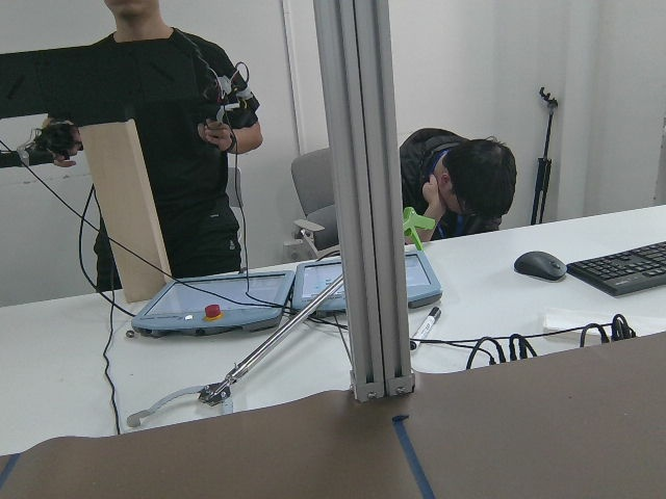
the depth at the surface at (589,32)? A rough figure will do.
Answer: Roughly 213 cm.
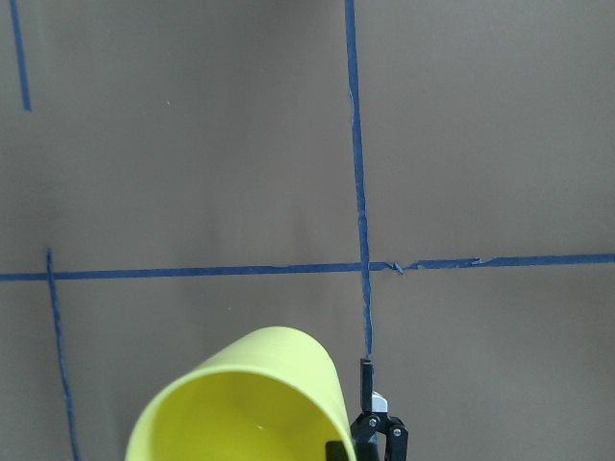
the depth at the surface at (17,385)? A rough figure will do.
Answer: Roughly 60 cm.
